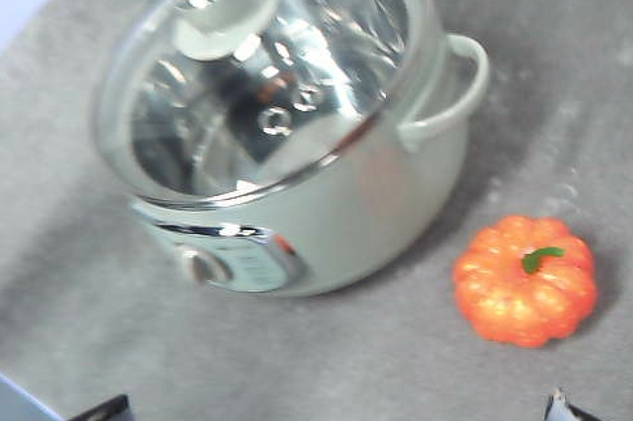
- Suppose the pumpkin is dragged straight away from the lid. Which way does it move in the camera's view, right or left?
- Right
- A curtain is lowered over the photo from its top edge. Which of the lid or the pumpkin gets covered first?
- The lid
- To fix the centring error on the pumpkin, should the camera be rotated right or left?
- Right
